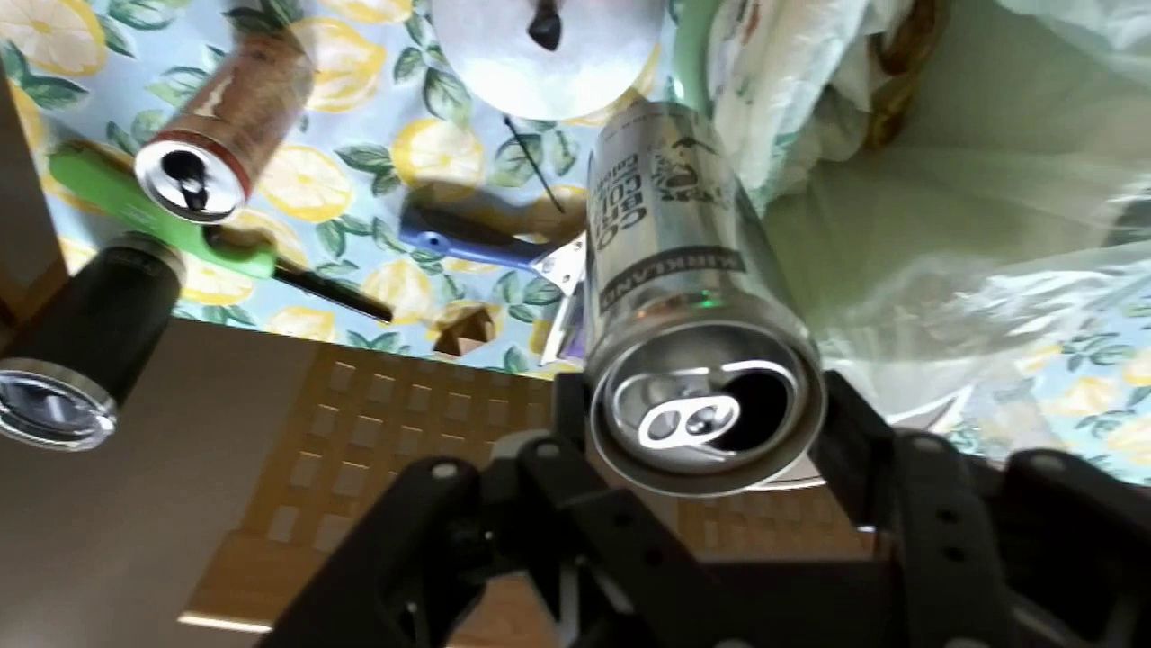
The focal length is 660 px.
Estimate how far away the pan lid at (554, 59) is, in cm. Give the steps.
Physical span: about 13.9 cm
Opposite edges: (447, 59), (646, 59)
Apparent span = 646 - 447 = 199 px
Distance = focal length * physical span / apparent span = 660 * 13.9 / 199 = 46.1 cm
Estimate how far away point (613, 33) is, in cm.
44.7
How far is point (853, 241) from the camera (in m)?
0.410
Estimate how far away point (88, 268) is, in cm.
55.3
